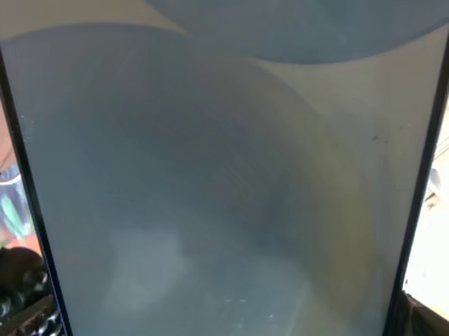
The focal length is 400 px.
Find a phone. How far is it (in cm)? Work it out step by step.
Pixel: (228, 177)
Edge pixels: (23, 177), (426, 177)
Size in the image = 426 − 23 = 403 px
Real size ≈ 7.3 cm
Distance = focal length × real size ÷ size in the image = 400 × 7.3 ÷ 403 = 7.2 cm
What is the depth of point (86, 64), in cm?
6.3
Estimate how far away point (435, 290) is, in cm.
118.6
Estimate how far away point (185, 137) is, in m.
0.068
